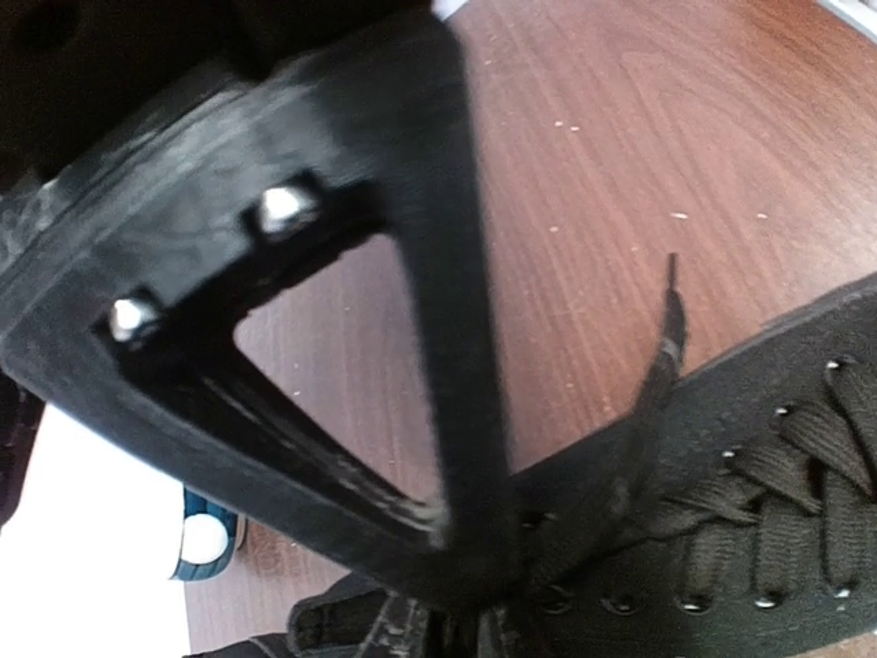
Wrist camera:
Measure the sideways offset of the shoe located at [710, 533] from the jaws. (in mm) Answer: 53 millimetres right
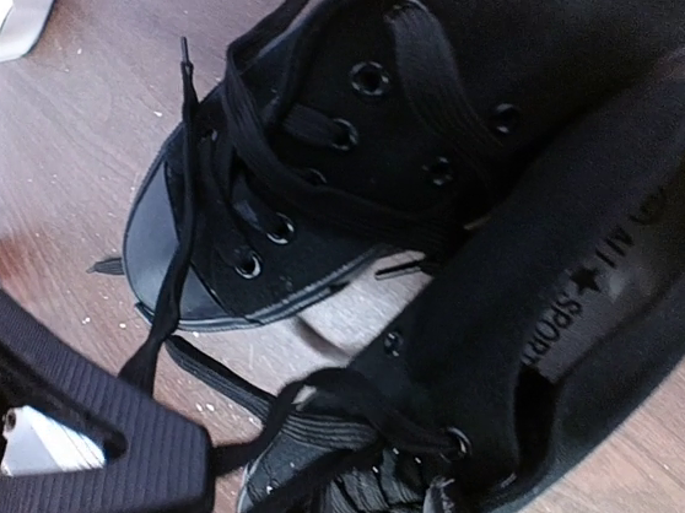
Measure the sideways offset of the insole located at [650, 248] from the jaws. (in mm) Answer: 76 millimetres right
